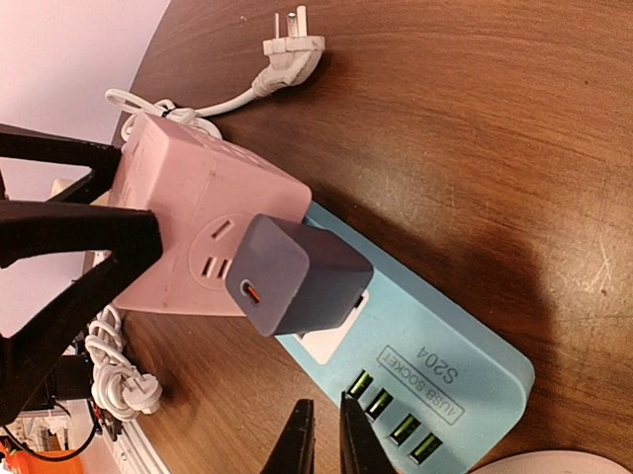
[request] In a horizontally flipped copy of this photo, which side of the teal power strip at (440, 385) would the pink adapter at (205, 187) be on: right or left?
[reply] right
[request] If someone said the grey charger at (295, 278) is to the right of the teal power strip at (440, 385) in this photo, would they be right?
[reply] no
